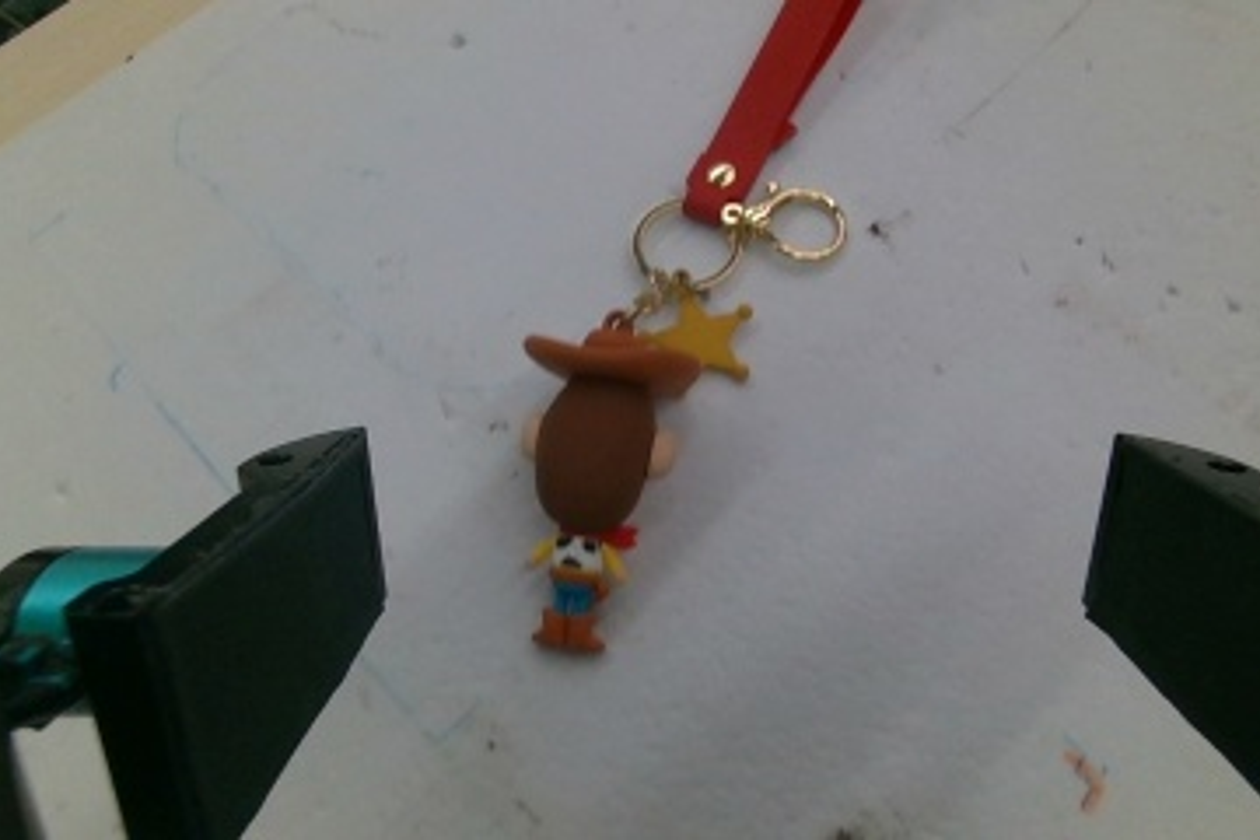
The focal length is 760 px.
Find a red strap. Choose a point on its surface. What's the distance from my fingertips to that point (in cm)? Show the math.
Where the fingertips would meet: at (723, 470), depth ≈ 11.4 cm
Red strap: at (747, 131), depth ≈ 21.7 cm
Ahead = object depth - fingertip depth = 21.7 - 11.4 = 10.3 cm
Right of the fingertips ≈ 1.6 cm
Down from the fingertips ≈ -9.0 cm
Straight-line distance = √(ahead² + right² + down²) = √(10.3² + 1.6² + (-9.0)²) = 13.8 cm
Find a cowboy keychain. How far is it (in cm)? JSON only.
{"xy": [600, 446], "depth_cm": 16.7}
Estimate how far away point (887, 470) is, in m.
0.18
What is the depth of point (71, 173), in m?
0.25
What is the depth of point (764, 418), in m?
0.19
